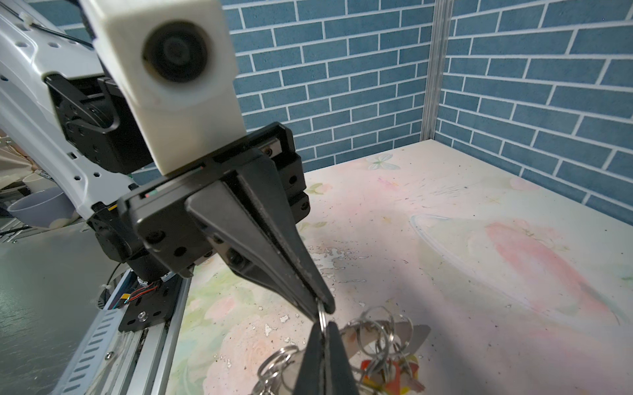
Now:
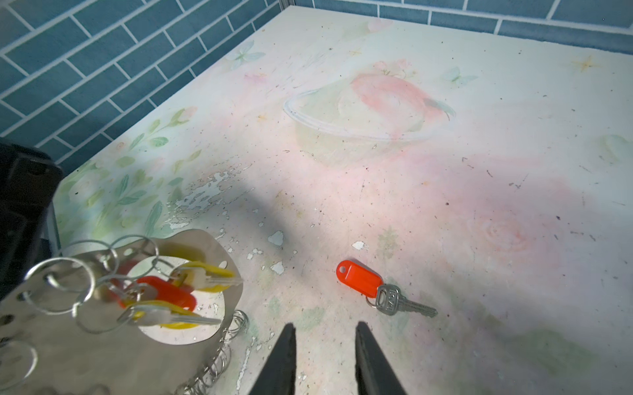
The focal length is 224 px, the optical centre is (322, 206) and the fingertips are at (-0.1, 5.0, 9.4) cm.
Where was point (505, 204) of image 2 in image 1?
out of view
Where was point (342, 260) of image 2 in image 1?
out of view
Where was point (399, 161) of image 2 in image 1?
[541, 340]
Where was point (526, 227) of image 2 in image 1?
out of view
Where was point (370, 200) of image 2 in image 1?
[498, 368]
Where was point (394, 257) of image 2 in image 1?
out of view
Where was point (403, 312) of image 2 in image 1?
out of view
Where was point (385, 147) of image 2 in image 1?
[523, 314]
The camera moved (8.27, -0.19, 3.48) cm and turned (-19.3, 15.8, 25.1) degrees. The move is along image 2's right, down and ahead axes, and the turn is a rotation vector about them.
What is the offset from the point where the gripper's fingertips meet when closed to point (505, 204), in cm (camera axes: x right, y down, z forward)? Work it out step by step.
In image 1: out of view, so can't triangulate
Estimated depth ≈ 23.2 cm
Right of the camera = (x - centre x) × depth / focal length = (505 - 322) × 23.2 / 224 = 19.0 cm
Down from the camera = (y - centre y) × depth / focal length = (204 - 206) × 23.2 / 224 = -0.2 cm
Offset = (right, down, depth) - fingertips = (19.0, -0.2, 23.2) - (-0.1, 5.0, 9.4) = (19.1, -5.2, 13.8) cm
Between the fingers? no
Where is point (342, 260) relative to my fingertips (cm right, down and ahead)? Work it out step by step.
In image 1: out of view, so can't triangulate
Estimated depth ≈ 23.1 cm
Right of the camera ≈ 2.1 cm
Down from the camera ≈ 5.2 cm
Offset = (right, down, depth) - fingertips = (2.1, 5.2, 23.1) - (-0.1, 5.0, 9.4) = (2.2, 0.2, 13.7) cm
Between the fingers? no
